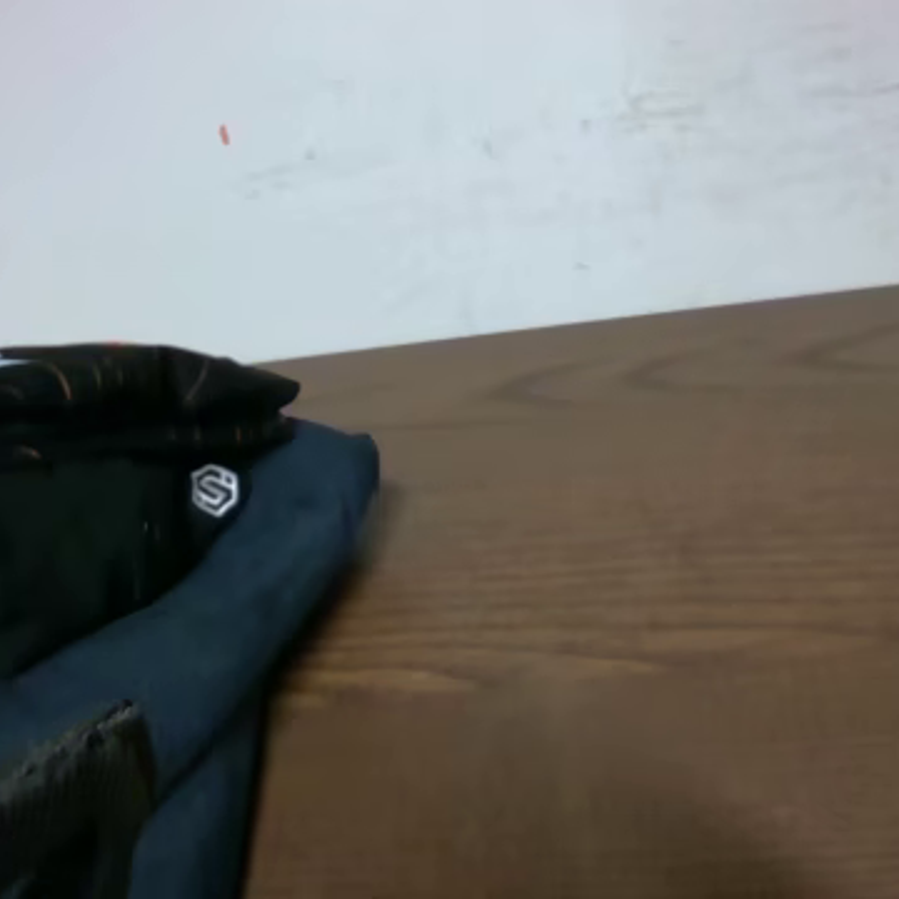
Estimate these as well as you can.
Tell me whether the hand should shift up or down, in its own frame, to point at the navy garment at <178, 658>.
In gripper coordinates, pointing straight at the navy garment at <178, 658> requires the gripper to move down.
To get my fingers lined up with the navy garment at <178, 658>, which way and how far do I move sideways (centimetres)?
Seen from the wrist camera, the navy garment at <178, 658> is offset from the fingertips by 11.9 centimetres left.
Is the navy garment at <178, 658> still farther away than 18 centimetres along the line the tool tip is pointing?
no
